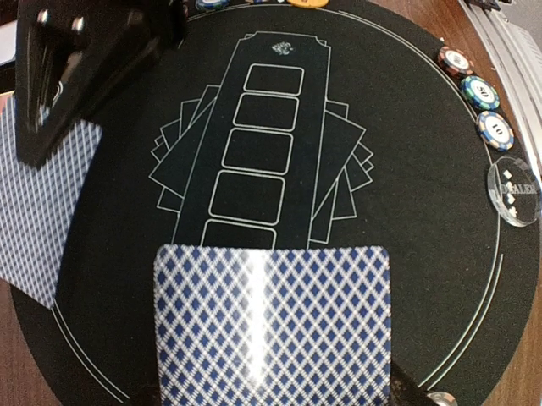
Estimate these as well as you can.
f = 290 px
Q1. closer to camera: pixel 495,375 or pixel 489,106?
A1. pixel 495,375

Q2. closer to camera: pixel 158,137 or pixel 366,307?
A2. pixel 366,307

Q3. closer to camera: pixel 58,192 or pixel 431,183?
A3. pixel 58,192

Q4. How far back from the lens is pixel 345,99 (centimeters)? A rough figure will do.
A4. about 21 centimetres

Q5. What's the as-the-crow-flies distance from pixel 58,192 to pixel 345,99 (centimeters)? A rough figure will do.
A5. about 20 centimetres

